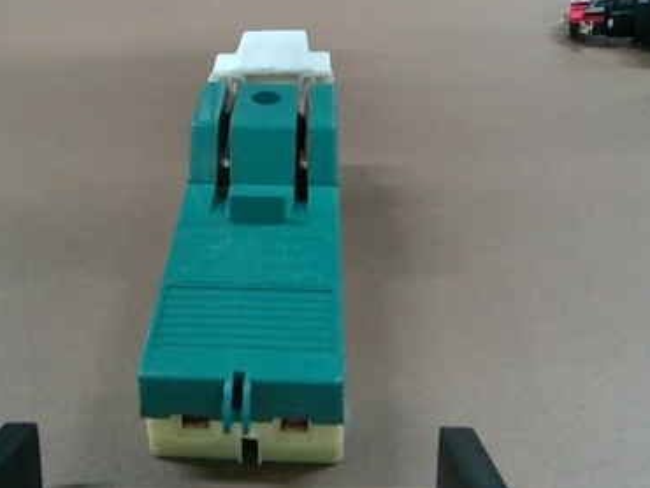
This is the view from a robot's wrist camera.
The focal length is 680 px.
distance from camera to the load switch at pixel (x=246, y=265): 16.5cm
camera range to the spot at pixel (x=62, y=129): 27.5cm
